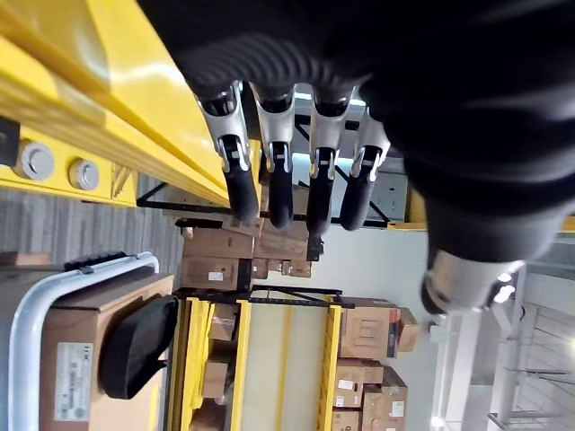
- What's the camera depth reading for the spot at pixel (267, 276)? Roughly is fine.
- 2.2 meters
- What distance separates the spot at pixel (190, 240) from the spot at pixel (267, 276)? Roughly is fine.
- 0.6 meters
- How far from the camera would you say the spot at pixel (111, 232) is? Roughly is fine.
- 1.2 meters
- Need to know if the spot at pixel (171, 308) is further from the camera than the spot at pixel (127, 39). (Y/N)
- Y
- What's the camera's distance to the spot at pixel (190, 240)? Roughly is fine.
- 2.0 meters
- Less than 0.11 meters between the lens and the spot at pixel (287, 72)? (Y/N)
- Y
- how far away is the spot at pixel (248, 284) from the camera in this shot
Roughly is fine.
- 2.1 meters
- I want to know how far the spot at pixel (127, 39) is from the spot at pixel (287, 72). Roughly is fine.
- 0.1 meters
